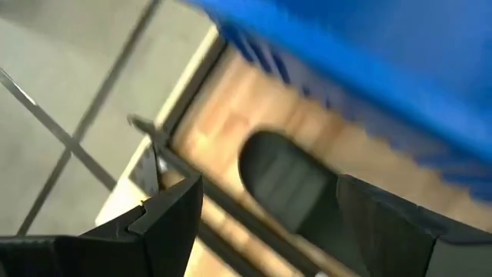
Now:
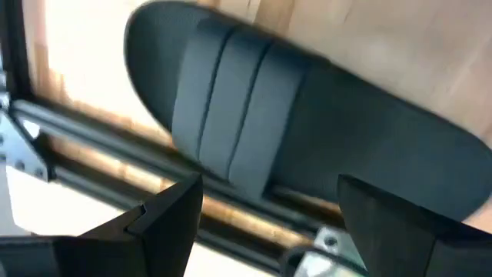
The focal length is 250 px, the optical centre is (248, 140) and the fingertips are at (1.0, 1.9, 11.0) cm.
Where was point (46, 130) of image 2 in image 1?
[170, 169]
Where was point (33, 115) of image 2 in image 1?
[170, 159]
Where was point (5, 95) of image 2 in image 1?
[159, 143]
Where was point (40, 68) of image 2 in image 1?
[182, 136]
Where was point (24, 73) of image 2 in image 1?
[173, 136]
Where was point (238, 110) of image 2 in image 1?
[288, 195]
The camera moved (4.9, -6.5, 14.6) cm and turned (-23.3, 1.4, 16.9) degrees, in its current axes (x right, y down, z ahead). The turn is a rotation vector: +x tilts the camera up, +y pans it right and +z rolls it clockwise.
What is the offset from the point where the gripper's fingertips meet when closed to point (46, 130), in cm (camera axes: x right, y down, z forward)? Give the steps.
Match in image 1: (170, 169)
Lens distortion: small
With the camera's turn undone = (170, 169) rotated by (23.3, -1.4, -16.9) degrees = (159, 90)
Parallax in x = 159 − 46 = 113 px
Pixels from centre = 159 − 248 = -89 px
Depth = (focal length × move right − pixels from centre × move ahead) ÷ parallax = (250 × 4.9 − (-89) × 14.6) ÷ 113 = (1225 − (-1299.4)) ÷ 113 = 2524.4 ÷ 113 = 22.3 cm
Right of the camera ≈ -18.3 cm
Down from the camera ≈ -0.9 cm
Offset = (right, down, depth) − fingertips = (-18.3, -0.9, 22.3) − (1.0, 1.9, 11.0) = (-19.3, -2.8, 11.3) cm
Between the fingers? no
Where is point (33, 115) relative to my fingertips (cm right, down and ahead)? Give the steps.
Match in image 1: (170, 159)
Lens distortion: small
With the camera's turn undone = (170, 159) rotated by (23.3, -1.4, -16.9) degrees = (154, 80)
Parallax in x = 154 − 33 = 121 px
Pixels from centre = 154 − 248 = -94 px
Depth = (focal length × move right − pixels from centre × move ahead) ÷ parallax = (250 × 4.9 − (-94) × 14.6) ÷ 121 = (1225 − (-1372.4)) ÷ 121 = 2597.4 ÷ 121 = 21.5 cm
Right of the camera ≈ -18.8 cm
Down from the camera ≈ -2.2 cm
Offset = (right, down, depth) − fingertips = (-18.8, -2.2, 21.5) − (1.0, 1.9, 11.0) = (-19.8, -4.1, 10.5) cm
Between the fingers? no
